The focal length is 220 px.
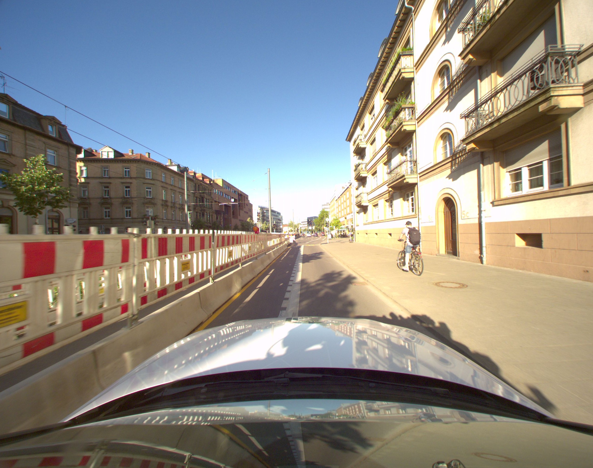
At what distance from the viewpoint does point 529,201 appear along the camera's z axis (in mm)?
6806

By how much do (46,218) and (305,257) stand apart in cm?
3047

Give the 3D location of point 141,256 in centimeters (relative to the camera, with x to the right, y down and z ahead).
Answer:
(-187, 28, 261)

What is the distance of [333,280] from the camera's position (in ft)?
23.9

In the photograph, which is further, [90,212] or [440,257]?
[90,212]

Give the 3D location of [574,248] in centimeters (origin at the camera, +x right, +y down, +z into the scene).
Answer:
(700, 40, 567)

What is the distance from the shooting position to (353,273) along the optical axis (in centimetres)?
843

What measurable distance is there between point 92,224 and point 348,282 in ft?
167

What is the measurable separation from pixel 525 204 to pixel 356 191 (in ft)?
78.7

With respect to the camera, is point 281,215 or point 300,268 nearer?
point 300,268

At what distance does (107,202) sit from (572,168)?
5422 centimetres

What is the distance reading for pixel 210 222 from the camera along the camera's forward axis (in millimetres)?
64115

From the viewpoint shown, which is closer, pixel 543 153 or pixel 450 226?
pixel 543 153

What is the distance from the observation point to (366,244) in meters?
22.5

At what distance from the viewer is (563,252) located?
19.4 ft

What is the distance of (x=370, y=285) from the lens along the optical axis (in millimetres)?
6468

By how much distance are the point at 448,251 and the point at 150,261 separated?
12.6 metres

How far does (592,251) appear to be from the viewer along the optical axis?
5.29 m

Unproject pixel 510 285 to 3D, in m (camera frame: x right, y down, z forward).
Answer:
(4.98, 1.25, 5.27)

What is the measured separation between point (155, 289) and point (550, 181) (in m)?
10.1

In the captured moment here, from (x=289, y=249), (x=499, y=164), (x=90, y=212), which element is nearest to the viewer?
(x=499, y=164)

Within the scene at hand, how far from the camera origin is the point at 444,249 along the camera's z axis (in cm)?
1147

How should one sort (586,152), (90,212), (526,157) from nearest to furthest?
(586,152) → (526,157) → (90,212)
